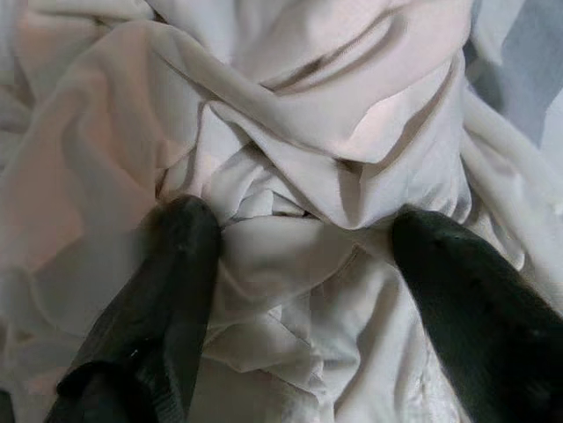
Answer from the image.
<question>How far is the white cloth at <290, 115> from me, looking through this camera?
1) 4.7 centimetres
2) 7.7 centimetres</question>
<answer>2</answer>
<question>depth of point <490, 337>
1) 10.4 centimetres
2) 6.3 centimetres</question>
<answer>2</answer>
<question>Point <517, 47> is how far from the camera?
1) 7.3 centimetres
2) 10.3 centimetres</question>
<answer>2</answer>
<question>Point <195, 109> is how far from the camera?
1) 3.5 centimetres
2) 5.6 centimetres
3) 2.2 centimetres
4) 8.9 centimetres</question>
<answer>4</answer>
